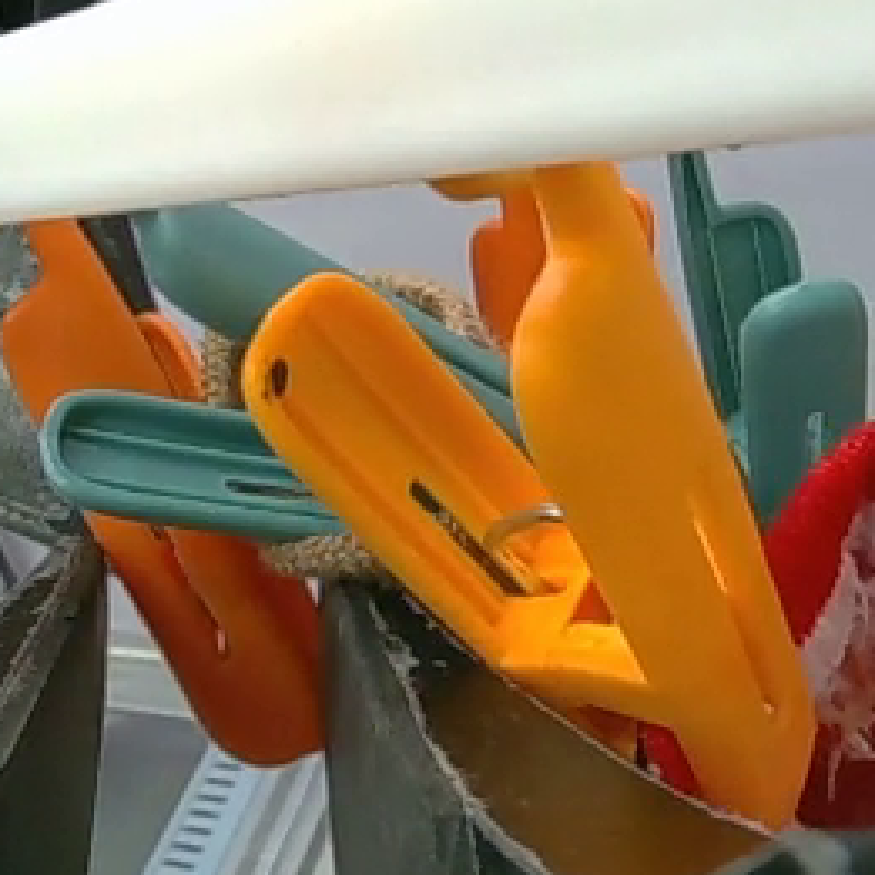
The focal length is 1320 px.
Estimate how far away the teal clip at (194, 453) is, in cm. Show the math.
True span ≈ 1.3 cm
Opposite edges: (182, 529), (202, 406)
Apparent span = √((202 − 182)² + (529 − 406)²) = 125 px
Distance from the camera = focal length × true span / apparent span = 1320 × 1.3 / 125 = 13.7 cm
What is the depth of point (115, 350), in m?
0.147
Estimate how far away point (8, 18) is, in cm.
20.2
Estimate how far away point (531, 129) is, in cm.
8.3
